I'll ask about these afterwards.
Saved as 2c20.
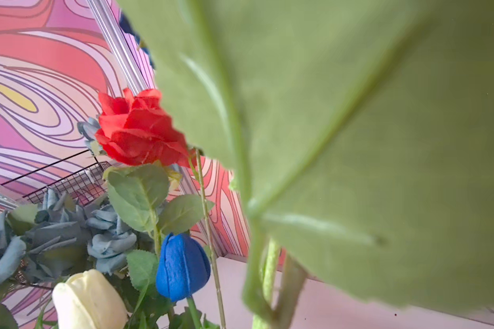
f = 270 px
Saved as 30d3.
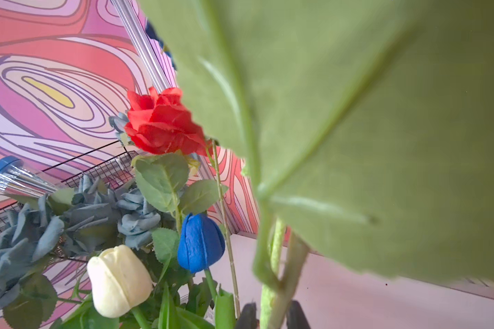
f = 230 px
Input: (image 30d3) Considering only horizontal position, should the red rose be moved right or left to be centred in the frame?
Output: right
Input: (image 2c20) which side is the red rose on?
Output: left
